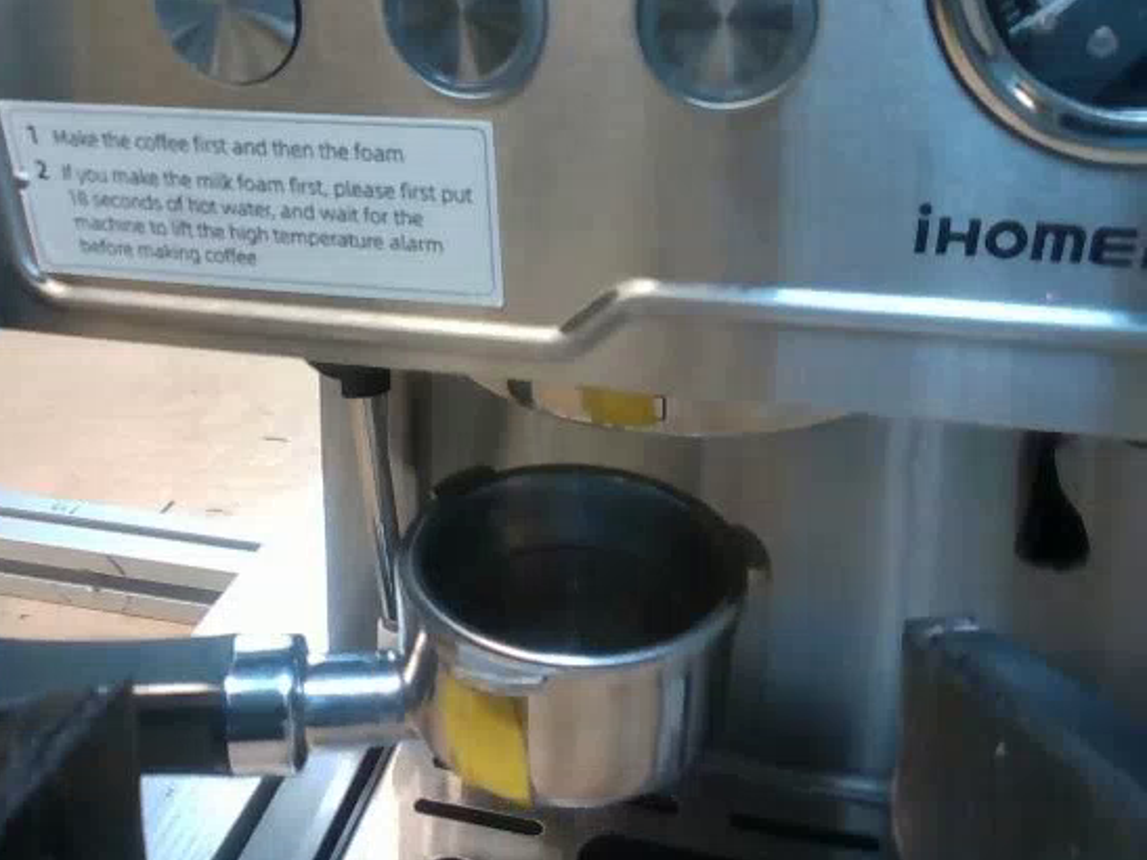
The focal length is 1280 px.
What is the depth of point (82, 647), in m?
0.24
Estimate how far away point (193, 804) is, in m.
0.35
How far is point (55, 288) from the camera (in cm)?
18.8
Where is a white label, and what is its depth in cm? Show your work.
Position in the image: (256, 202)
Opposite edges: (247, 291), (255, 113)
Size in pixels = √((255 − 247)² + (291 − 113)²) = 178 px
Actual size ≈ 2.5 cm
Depth = focal length × actual size ÷ size in pixels = 1280 × 2.5 ÷ 178 = 18.0 cm
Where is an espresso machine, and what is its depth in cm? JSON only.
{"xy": [812, 361], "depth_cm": 16.1}
